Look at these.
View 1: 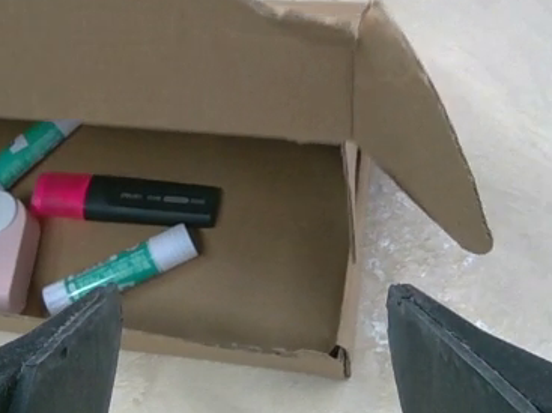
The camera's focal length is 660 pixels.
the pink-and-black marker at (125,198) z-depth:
0.362 m
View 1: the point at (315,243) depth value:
0.357 m
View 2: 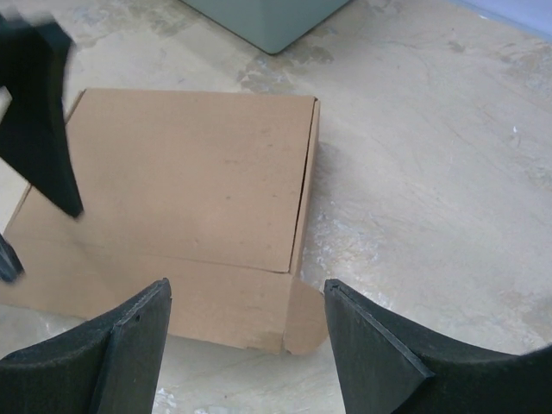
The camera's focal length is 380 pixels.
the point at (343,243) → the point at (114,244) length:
0.203 m
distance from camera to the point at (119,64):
0.509 m
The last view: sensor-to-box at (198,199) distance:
0.316 m
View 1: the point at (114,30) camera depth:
0.171 m
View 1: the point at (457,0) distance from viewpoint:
0.418 m
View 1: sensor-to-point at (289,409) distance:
0.324 m
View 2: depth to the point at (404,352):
0.075 m
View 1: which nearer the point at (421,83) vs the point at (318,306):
the point at (421,83)
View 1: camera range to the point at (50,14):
0.170 m
